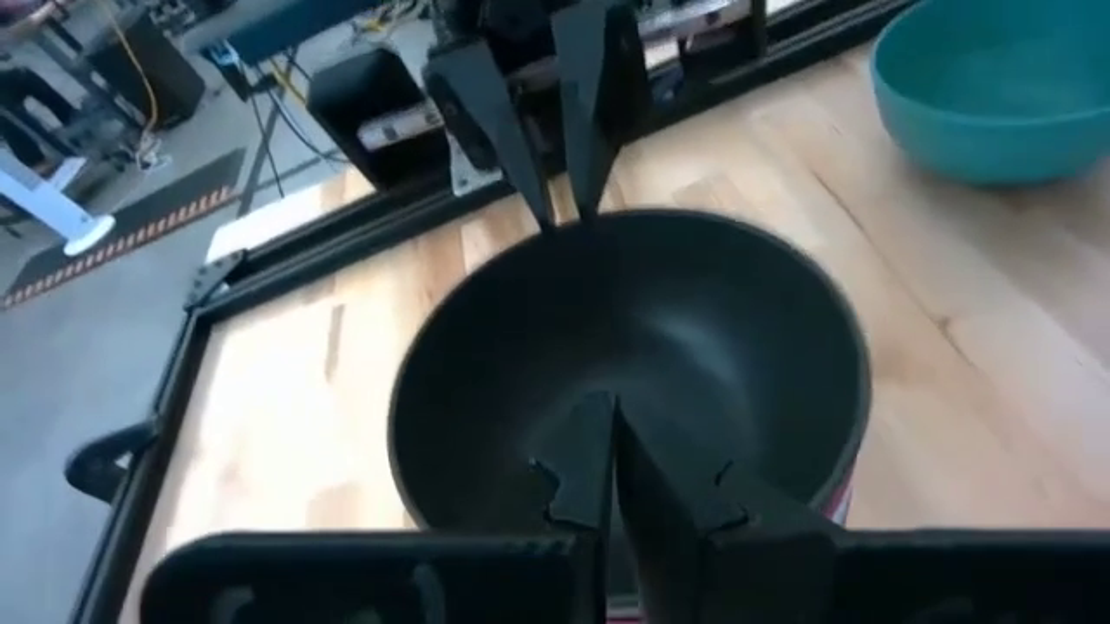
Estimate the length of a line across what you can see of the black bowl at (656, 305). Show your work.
True size ≈ 14.8 cm
Opposite edges: (395, 383), (864, 349)
Size in pixels = sqrt((864 - 395)^2 + (383 - 349)^2) = 470 px
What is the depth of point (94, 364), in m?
2.224
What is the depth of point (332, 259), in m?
0.524
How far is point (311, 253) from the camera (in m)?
0.532
